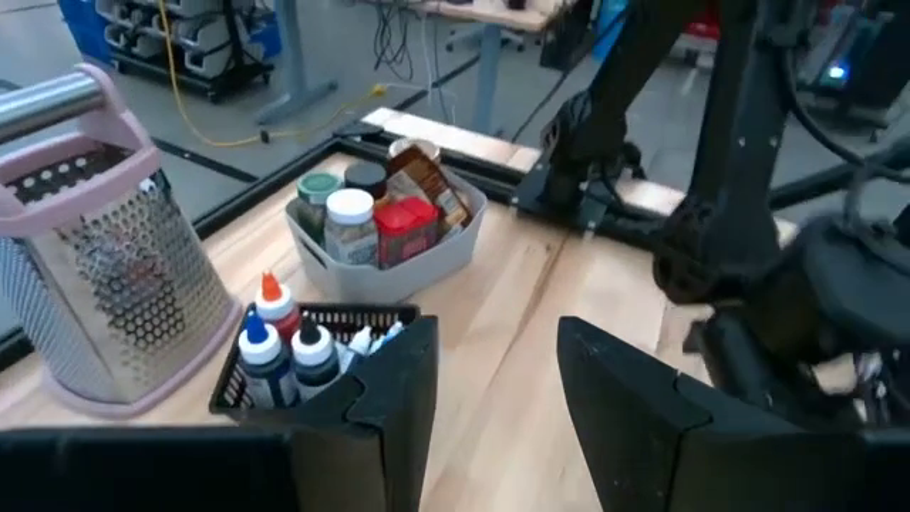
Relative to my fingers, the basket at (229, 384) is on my left.
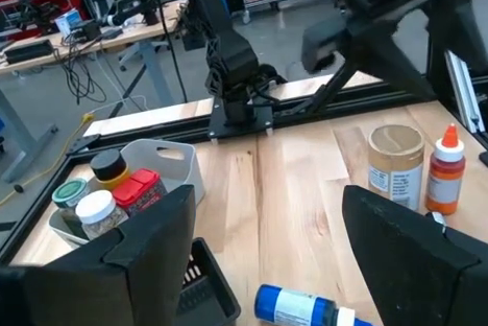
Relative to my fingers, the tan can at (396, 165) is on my right.
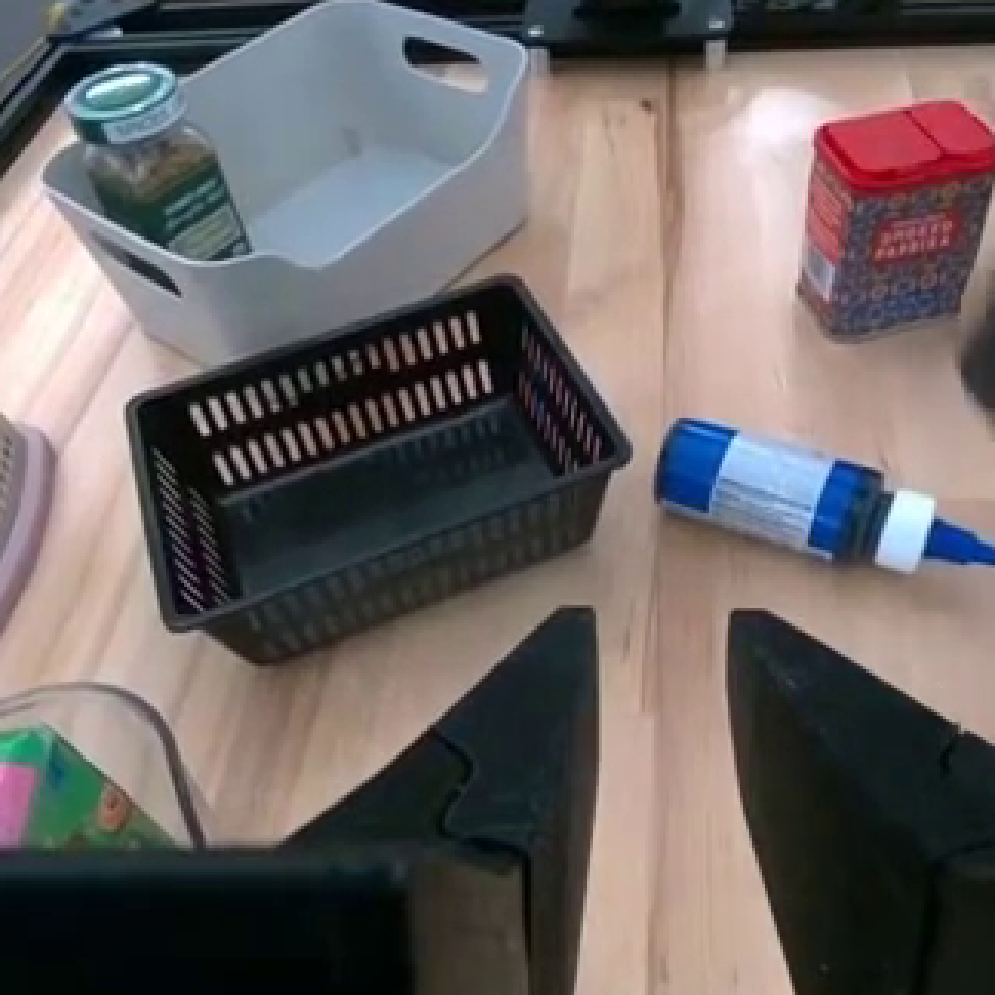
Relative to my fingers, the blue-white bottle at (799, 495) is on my right.
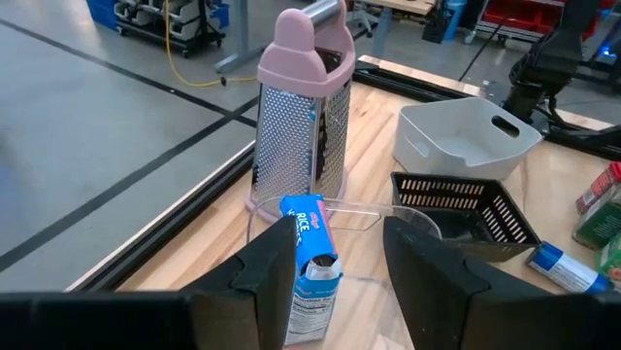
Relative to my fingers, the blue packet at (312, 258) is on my left.
